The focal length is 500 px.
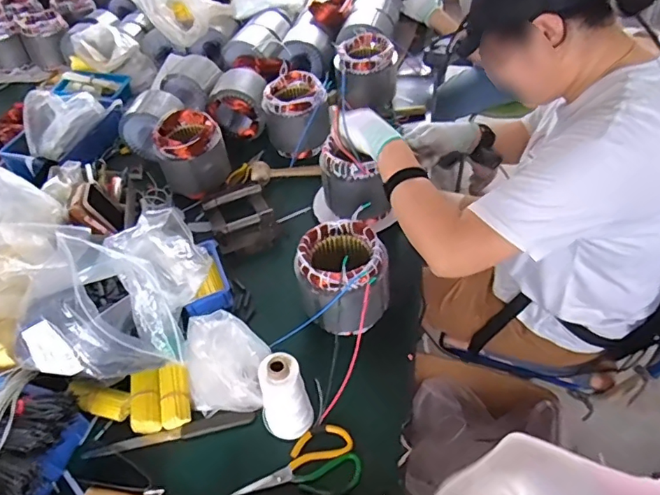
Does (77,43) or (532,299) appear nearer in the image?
(532,299)

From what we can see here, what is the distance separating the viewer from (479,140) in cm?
110.3

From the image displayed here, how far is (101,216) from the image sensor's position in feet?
3.397

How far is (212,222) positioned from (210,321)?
13.18 inches

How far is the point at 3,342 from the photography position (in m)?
0.842

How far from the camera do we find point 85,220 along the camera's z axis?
1006mm

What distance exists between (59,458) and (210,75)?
100.4 cm

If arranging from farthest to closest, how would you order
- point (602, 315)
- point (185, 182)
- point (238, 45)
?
point (238, 45) → point (185, 182) → point (602, 315)

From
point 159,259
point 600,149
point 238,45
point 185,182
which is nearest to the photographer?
point 600,149

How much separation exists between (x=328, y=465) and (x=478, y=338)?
1.834ft

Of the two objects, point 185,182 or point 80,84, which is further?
point 80,84

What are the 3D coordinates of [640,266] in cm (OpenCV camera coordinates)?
(53.7, 3.4, 91.6)

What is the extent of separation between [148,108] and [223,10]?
567 mm

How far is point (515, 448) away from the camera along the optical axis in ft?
0.931

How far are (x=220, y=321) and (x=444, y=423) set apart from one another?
76.0 cm

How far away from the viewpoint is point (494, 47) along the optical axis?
833 mm

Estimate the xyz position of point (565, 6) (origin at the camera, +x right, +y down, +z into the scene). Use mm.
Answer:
(349, -360, 778)

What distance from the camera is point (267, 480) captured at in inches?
29.37

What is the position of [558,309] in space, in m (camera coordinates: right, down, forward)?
(0.444, 0.121, 1.019)

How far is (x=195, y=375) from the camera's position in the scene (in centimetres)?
81.5

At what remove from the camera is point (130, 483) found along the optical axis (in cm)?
74.5

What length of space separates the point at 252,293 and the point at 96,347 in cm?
33.0

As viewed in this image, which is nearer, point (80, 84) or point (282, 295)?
point (282, 295)
